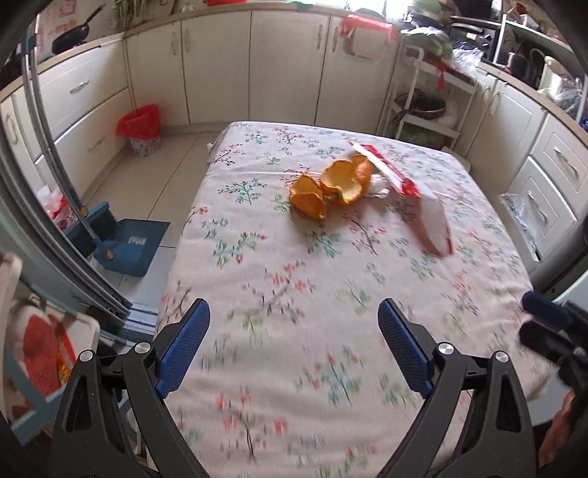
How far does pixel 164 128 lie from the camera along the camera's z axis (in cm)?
111.8

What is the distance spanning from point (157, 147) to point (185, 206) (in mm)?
579

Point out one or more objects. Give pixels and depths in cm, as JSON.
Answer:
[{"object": "red-and-white wrapper", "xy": [404, 195], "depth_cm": 25.6}, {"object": "worktop", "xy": [368, 257], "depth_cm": 21.8}]

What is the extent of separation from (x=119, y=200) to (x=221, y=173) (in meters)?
0.89

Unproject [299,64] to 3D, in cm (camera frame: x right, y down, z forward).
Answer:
(3.4, -86.1, 87.2)

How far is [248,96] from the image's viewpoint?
40.00 inches

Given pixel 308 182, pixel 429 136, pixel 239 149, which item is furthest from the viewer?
pixel 429 136

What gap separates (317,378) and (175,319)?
0.12 metres

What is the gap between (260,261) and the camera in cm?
20.3

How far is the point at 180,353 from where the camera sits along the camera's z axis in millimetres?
74

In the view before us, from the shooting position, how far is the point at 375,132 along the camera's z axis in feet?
3.79

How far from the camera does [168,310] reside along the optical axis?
16.1cm

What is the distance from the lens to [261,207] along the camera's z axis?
0.803 ft

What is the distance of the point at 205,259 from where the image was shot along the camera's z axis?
7.73 inches

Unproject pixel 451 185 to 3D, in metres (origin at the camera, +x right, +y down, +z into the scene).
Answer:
(0.284, -0.096, 0.324)

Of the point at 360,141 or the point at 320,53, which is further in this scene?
the point at 320,53

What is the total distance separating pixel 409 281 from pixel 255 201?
18.6 cm

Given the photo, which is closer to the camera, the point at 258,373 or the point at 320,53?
the point at 258,373
